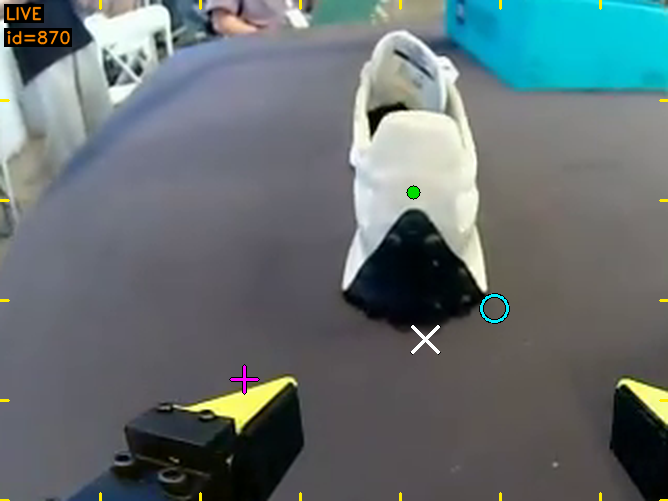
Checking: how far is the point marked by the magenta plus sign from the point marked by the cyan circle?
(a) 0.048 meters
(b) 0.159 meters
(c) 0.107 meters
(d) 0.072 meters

b

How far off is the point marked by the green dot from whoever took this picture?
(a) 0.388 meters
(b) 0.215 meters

b

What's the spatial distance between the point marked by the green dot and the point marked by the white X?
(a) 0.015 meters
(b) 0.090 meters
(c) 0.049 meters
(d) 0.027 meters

b

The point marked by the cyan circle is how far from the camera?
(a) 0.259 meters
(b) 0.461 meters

a

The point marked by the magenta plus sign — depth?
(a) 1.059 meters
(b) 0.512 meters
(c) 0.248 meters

c

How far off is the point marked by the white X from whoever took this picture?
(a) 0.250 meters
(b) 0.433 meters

a

